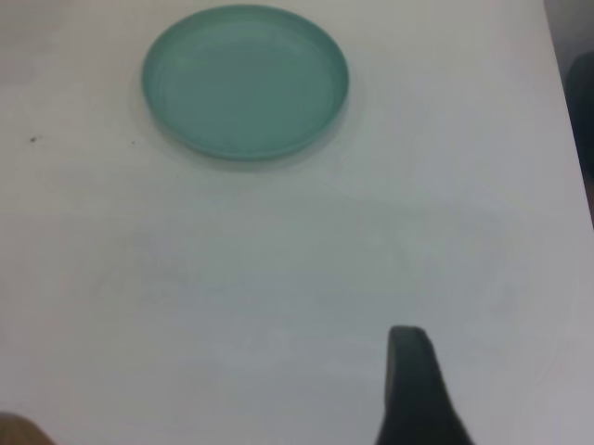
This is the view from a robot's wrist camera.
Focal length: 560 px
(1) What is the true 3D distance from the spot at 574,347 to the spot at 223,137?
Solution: 354 millimeters
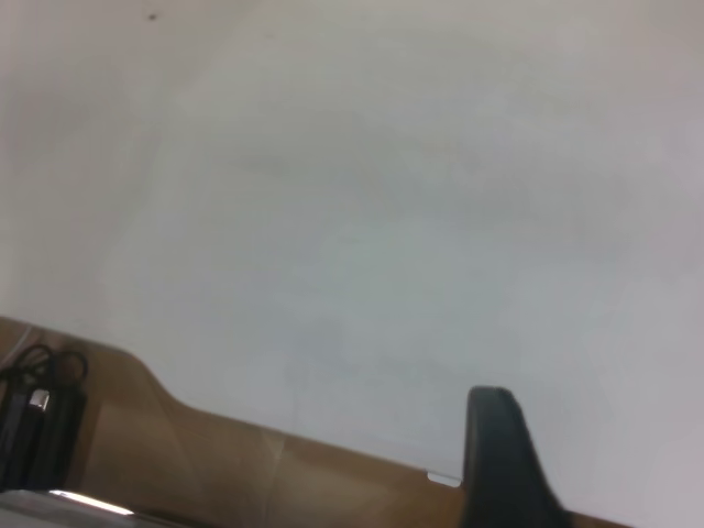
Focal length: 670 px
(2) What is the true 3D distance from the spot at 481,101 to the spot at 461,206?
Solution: 84 millimeters
